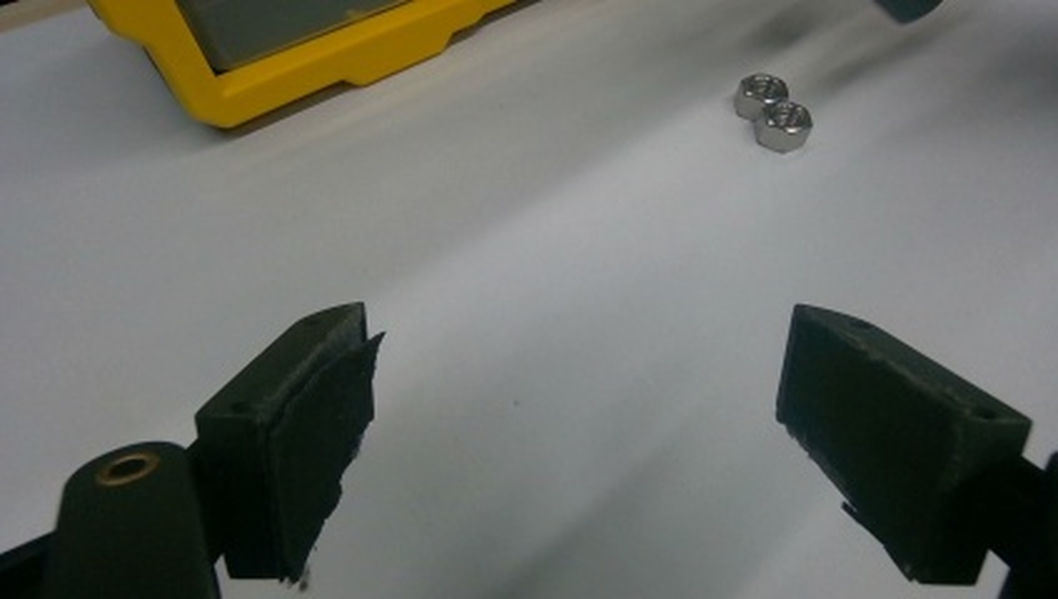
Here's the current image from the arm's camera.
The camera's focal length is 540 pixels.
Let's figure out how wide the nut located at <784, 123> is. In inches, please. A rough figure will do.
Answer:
Approximately 1 inch.
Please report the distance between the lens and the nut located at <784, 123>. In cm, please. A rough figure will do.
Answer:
Approximately 25 centimeters.
